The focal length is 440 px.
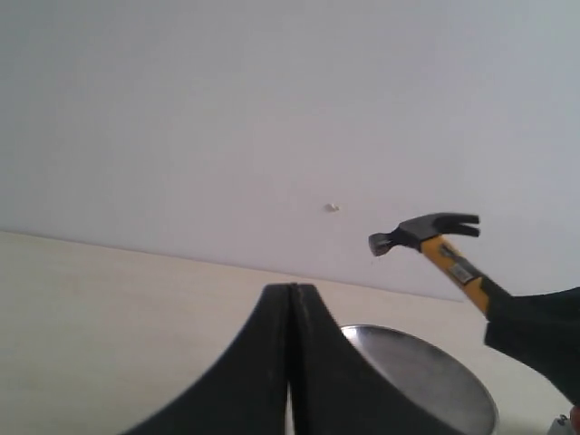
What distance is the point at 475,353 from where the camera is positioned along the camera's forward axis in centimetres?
60.2

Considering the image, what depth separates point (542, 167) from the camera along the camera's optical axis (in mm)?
687

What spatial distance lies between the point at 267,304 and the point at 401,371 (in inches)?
18.76

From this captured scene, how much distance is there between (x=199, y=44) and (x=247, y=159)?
0.565 feet

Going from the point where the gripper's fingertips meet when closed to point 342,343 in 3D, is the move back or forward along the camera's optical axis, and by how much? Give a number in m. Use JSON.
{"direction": "back", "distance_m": 0.034}

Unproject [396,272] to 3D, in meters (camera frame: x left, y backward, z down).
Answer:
(-0.179, -0.740, 0.124)

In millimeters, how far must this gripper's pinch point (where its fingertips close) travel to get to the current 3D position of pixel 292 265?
617

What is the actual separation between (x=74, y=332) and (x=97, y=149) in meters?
0.280

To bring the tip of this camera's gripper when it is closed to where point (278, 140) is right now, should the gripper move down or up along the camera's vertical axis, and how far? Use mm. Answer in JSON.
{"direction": "up", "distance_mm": 116}

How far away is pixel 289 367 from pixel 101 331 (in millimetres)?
467

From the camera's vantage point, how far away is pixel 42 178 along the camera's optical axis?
0.673 metres

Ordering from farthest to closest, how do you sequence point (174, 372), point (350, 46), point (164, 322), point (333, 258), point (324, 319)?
point (333, 258) → point (350, 46) → point (164, 322) → point (174, 372) → point (324, 319)

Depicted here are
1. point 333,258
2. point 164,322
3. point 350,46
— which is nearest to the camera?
point 164,322

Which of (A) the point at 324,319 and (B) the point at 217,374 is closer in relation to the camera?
(B) the point at 217,374

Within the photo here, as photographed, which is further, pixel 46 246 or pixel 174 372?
pixel 46 246

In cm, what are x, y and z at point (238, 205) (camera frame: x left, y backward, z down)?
(7.7, -69.4, 1.2)

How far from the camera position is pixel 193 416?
6.2 cm

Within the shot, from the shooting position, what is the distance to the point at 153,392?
0.424m

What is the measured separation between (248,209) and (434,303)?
338 mm

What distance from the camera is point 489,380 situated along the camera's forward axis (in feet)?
1.801

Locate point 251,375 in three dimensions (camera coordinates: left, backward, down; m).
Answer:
(0.006, -0.074, 0.029)

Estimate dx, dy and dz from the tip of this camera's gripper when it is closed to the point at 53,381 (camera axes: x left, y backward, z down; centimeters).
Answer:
(21.8, -29.6, 13.8)

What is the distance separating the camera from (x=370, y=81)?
0.637 metres

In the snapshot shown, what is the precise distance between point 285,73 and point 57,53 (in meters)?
0.312

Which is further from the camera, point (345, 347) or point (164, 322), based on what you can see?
point (164, 322)

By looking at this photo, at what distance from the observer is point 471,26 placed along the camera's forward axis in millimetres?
617

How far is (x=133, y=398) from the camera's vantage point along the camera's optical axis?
1.357ft
